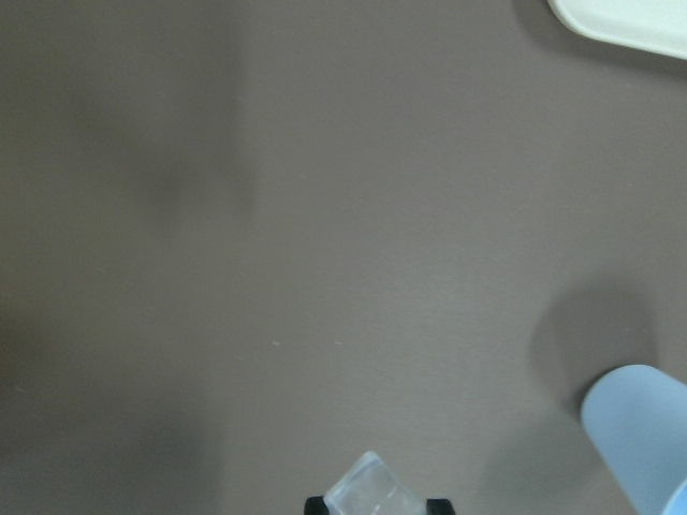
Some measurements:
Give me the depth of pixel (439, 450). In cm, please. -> ~30.0 centimeters.
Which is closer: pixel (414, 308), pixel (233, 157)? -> Pixel (233, 157).
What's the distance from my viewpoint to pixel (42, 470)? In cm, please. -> ~26.0 centimeters.
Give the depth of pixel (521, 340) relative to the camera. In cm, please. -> ~28.2 centimeters.
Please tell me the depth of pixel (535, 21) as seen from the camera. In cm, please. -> ~22.3 centimeters.
